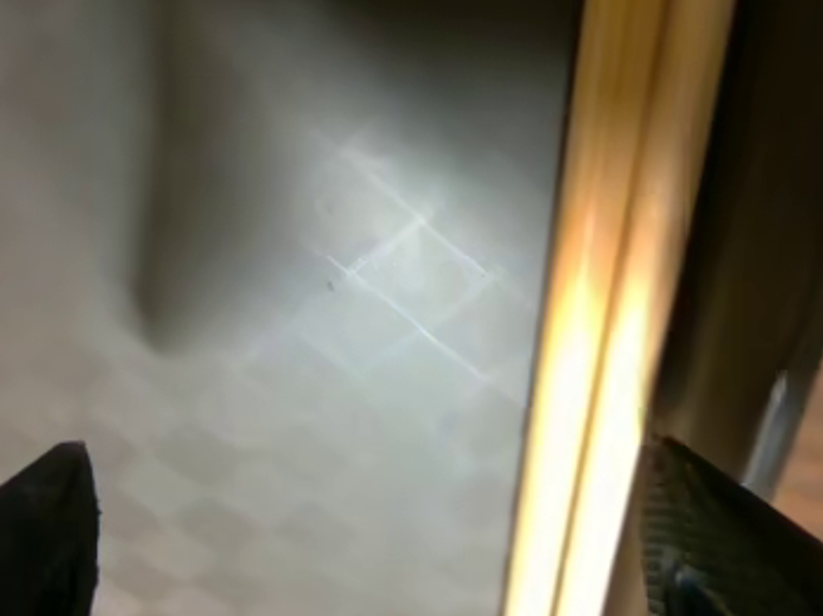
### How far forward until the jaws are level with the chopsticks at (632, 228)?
Looks like 0.4 inches.

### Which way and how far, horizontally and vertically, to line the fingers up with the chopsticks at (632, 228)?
Shift it 1.2 inches right and 1.3 inches up.

